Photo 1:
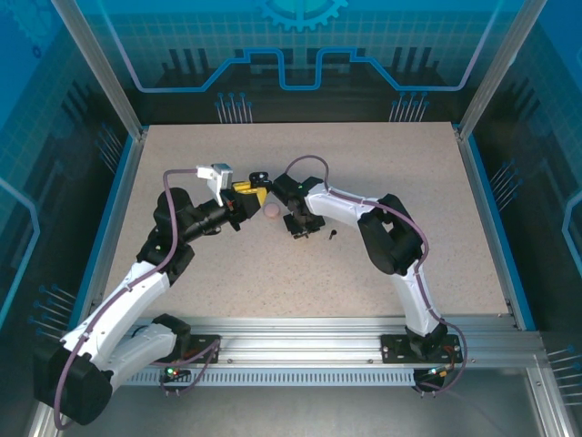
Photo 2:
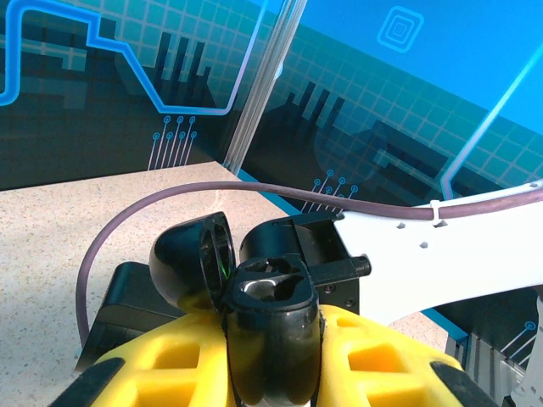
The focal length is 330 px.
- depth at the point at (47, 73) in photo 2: 0.488 metres.
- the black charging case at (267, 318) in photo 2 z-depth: 0.065 metres.
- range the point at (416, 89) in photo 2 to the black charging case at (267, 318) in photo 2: 0.740 metres.
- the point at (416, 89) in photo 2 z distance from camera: 0.688 metres.
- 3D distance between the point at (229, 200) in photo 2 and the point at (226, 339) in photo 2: 0.717 metres.
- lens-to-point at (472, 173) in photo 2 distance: 0.660 metres.
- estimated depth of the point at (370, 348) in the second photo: 0.069 metres.
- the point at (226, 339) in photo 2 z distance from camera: 0.072 metres.
